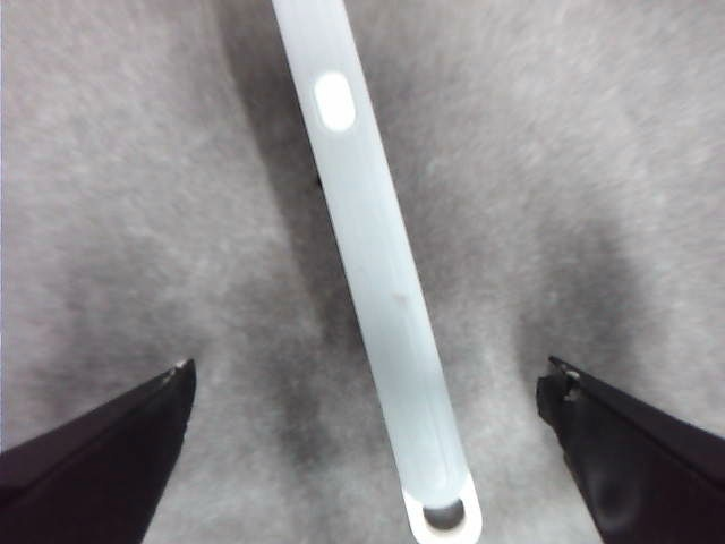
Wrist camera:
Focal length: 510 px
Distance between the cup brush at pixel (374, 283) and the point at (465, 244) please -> 31 millimetres
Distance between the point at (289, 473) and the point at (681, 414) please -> 111 millimetres
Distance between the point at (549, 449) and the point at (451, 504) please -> 32 millimetres
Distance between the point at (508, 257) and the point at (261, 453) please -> 90 millimetres
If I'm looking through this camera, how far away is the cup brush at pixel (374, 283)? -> 141 millimetres
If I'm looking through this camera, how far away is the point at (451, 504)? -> 140 millimetres
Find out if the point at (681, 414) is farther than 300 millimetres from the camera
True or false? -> false
